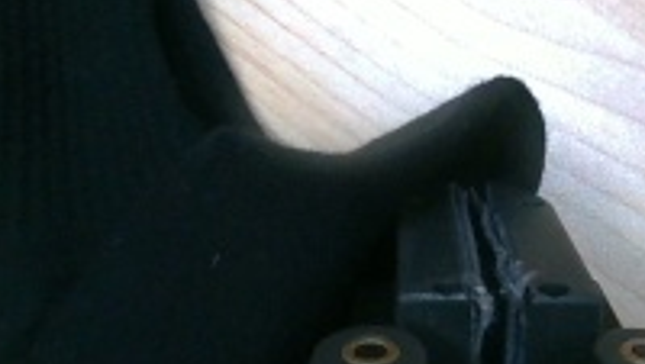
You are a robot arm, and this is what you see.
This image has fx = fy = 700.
Q: Need to know if point <514, 314> is further from the camera than point <304, 333>. (yes/no)
A: No
Q: How far is point <475, 223> located from point <304, 333>?
A: Approx. 3.1 cm
Q: Which is the closer of the two, point <340, 91> or point <475, 223>?
A: Point <475, 223>
Q: which of point <385, 56> and point <636, 220> does the camera see from farther away
A: Point <385, 56>
Q: What's the 3D distance point <514, 314> to point <385, 56>?
A: Approx. 8.6 cm
Q: Point <62, 201> closer than 6 cm to the lens? (yes/no)
A: No
